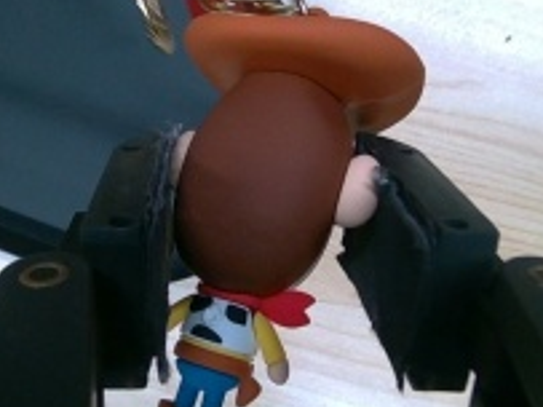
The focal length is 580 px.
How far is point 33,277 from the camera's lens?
0.07 meters

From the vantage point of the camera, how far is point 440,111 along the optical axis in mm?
266

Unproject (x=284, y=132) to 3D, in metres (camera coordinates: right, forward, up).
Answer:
(0.002, 0.094, 0.011)

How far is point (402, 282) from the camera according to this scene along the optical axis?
85mm

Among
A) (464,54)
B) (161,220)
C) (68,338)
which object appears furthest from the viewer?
(464,54)

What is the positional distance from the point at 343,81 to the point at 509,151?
19.2 cm

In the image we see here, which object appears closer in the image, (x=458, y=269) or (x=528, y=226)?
(x=458, y=269)

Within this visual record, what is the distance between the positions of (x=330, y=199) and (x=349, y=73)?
0.84 inches

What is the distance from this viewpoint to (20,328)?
0.203ft

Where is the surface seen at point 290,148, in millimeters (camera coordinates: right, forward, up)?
(3, 93, 9)

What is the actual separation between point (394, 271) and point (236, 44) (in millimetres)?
46

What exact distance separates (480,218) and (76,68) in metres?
0.23

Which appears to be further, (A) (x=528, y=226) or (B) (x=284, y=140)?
(A) (x=528, y=226)

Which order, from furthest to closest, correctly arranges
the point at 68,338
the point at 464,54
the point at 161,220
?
the point at 464,54 → the point at 161,220 → the point at 68,338

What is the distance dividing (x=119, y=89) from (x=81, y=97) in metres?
0.02

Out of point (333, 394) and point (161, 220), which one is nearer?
point (161, 220)

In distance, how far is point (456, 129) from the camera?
0.875ft

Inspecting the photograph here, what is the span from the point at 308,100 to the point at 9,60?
21.4 cm

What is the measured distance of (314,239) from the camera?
0.09 m

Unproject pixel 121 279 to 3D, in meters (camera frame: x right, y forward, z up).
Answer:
(-0.020, 0.075, -0.010)

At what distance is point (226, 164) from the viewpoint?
93 millimetres

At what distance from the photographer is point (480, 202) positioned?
0.27m

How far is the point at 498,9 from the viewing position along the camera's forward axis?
0.26 meters
